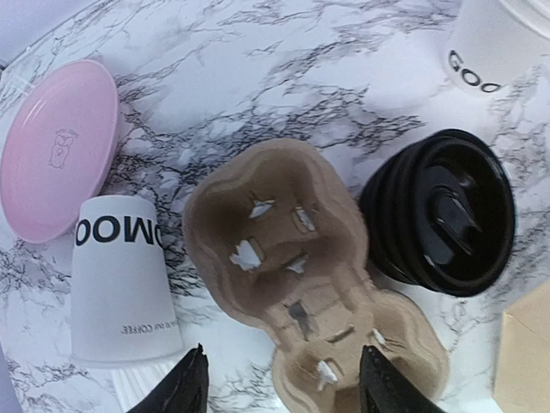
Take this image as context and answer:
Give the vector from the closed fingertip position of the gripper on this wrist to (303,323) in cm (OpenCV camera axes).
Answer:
(1.3, 1.3, 7.1)

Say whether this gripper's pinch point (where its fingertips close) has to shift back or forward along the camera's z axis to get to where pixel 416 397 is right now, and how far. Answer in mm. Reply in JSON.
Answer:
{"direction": "back", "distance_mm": 34}

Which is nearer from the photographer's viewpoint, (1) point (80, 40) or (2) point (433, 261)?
(2) point (433, 261)

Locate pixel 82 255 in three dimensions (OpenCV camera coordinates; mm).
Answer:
(-127, 28, 156)

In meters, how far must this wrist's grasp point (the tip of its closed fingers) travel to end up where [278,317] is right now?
0.076

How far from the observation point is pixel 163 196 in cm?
23.0

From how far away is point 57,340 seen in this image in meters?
0.227

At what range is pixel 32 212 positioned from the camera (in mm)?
240

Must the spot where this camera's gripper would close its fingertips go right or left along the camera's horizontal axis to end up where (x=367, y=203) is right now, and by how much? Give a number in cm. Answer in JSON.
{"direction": "right", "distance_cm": 5.1}

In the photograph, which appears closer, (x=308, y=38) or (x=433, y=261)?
(x=433, y=261)

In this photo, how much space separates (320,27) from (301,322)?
0.251 meters

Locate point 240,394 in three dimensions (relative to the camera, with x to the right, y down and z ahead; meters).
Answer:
(-0.033, 0.147, 0.202)

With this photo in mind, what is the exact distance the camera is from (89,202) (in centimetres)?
17.0

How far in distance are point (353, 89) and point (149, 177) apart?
18.9 cm

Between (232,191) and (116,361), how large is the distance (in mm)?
129

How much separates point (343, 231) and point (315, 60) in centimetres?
15.6

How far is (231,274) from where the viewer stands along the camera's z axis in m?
0.174

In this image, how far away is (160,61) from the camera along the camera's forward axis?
0.250 m

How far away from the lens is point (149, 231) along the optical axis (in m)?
0.185

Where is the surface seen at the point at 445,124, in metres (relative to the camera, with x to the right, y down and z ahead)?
(0.140, -0.074, 0.211)

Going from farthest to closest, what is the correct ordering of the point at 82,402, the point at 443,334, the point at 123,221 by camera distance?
1. the point at 82,402
2. the point at 443,334
3. the point at 123,221

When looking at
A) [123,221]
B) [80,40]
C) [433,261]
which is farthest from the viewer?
[80,40]

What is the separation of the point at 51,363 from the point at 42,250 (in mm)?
129

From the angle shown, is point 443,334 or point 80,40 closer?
point 443,334

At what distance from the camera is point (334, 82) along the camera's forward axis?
22.6cm

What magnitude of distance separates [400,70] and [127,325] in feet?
0.936

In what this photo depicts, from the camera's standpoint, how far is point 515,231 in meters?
0.135
